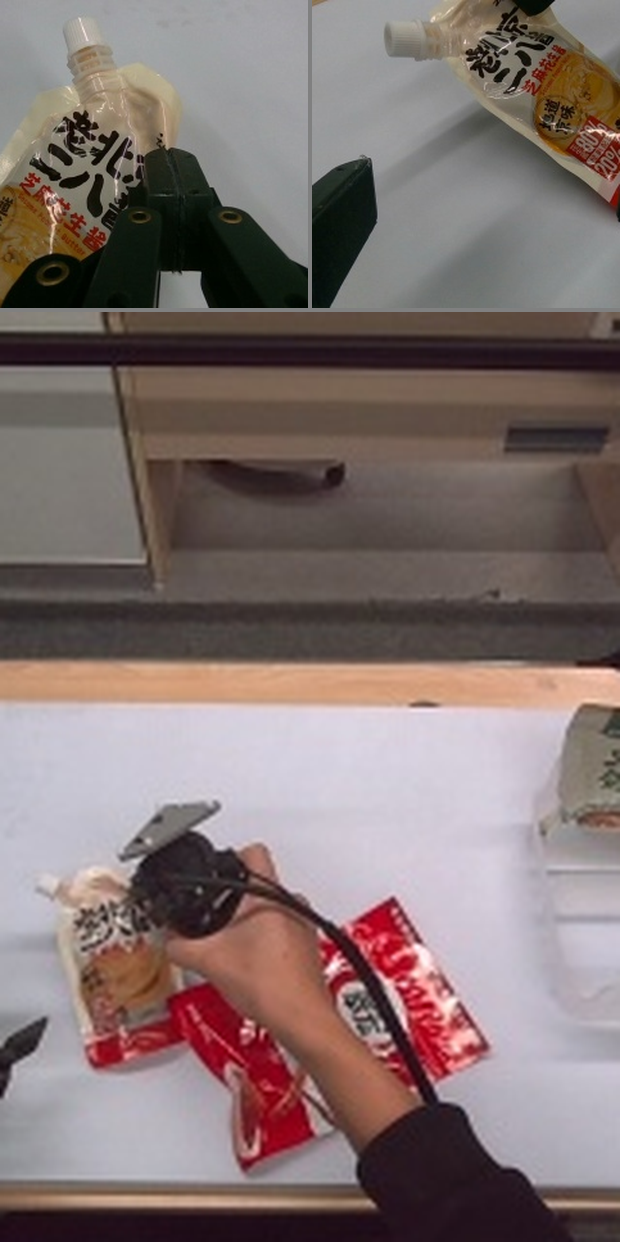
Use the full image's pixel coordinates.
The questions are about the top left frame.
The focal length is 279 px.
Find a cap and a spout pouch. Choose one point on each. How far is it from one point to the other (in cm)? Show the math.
Cap: pixel (83, 30), depth ≈ 10.5 cm
Spout pouch: pixel (64, 192), depth ≈ 9.6 cm
Difference across the image ≈ 6.1 cm
Depth difference = 10.5 − 9.6 = 0.9 cm
Total distance = √(difference across the image² + depth difference²) = √(6.1² + 0.9²) = 6.2 cm
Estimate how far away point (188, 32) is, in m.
0.26
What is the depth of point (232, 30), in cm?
26.0
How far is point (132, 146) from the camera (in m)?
0.10
